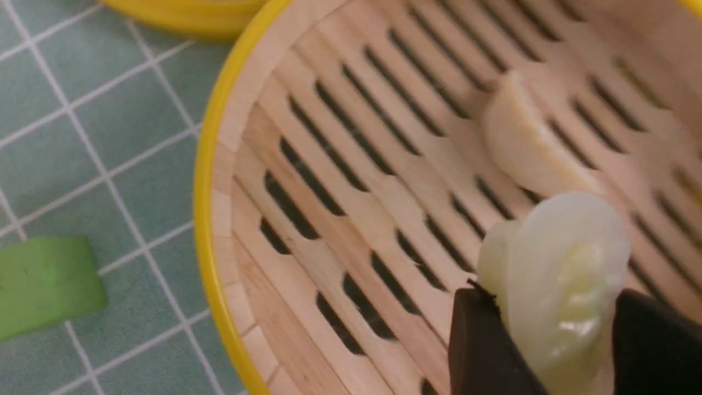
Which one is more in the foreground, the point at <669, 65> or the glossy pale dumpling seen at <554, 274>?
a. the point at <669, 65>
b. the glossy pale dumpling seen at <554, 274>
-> b
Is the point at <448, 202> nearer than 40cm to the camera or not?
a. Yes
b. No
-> a
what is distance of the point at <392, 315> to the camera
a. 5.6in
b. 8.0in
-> b
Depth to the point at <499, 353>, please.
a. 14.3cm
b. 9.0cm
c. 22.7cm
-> b
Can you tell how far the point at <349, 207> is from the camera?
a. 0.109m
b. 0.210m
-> b
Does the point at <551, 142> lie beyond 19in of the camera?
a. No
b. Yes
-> a
